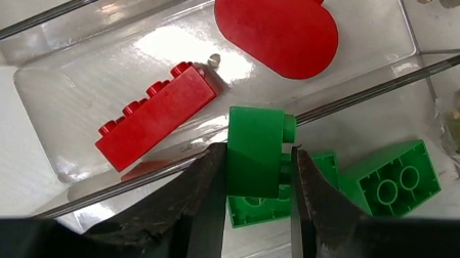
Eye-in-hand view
Q1. Tapping the red brick seen at <157, 129> on its left side as the camera sees it: will that move the red brick seen at <157, 129> away from the green brick seen at <257, 149>?
Options: no | yes
A1. no

Q2. If a robot asked for the item further right, in the camera's view, chose wrongly, which did it take, the green brick seen at <257, 149> or the red brick seen at <157, 129>?
Options: the green brick | the red brick
A2. the red brick

